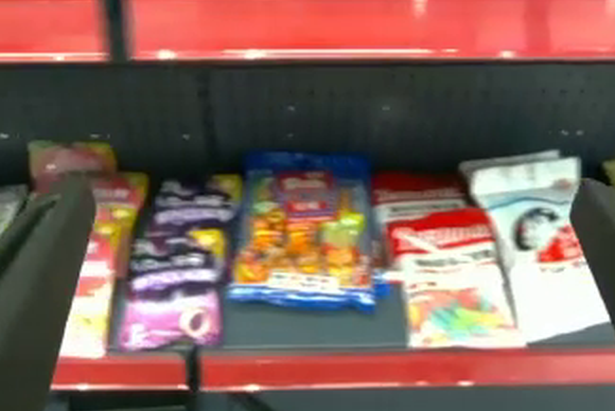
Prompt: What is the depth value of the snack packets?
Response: roughly 728 millimeters

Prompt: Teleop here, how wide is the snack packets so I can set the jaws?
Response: roughly 152 millimeters

